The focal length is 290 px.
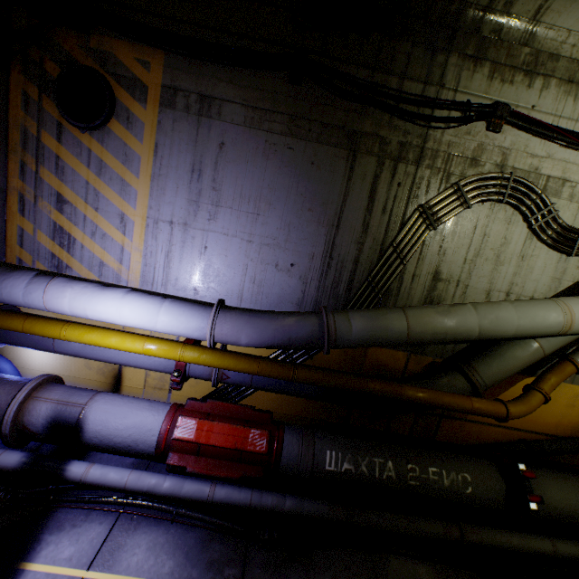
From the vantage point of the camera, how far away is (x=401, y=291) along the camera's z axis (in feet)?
15.7

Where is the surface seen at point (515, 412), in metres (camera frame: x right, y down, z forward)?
(3.16, 1.73, 4.05)

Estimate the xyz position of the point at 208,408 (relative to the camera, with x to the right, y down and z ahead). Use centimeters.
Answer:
(-117, 173, 420)

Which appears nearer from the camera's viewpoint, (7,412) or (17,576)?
(17,576)

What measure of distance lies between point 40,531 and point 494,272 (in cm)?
680

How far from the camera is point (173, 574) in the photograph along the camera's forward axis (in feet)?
9.52

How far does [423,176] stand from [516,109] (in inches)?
62.8

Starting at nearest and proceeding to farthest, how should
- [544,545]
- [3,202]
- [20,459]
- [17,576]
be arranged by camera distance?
[17,576] → [20,459] → [544,545] → [3,202]

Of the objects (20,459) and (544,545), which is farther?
(544,545)

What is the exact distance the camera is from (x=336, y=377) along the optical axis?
12.8ft

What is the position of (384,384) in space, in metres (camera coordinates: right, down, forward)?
(1.29, 1.30, 3.96)

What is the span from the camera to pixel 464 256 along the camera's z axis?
15.4 ft

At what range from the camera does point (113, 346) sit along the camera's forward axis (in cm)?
373

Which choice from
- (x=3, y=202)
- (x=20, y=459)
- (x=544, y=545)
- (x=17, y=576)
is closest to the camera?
(x=17, y=576)

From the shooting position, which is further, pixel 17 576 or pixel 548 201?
pixel 548 201

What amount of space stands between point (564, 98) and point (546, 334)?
138 inches

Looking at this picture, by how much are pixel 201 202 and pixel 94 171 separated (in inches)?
64.0

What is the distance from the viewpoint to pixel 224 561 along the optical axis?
10.2 ft

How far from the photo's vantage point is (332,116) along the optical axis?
4.25m

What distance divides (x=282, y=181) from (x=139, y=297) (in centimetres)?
260

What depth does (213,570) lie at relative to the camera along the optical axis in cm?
300

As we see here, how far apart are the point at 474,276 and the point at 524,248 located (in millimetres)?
882

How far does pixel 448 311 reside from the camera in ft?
12.1
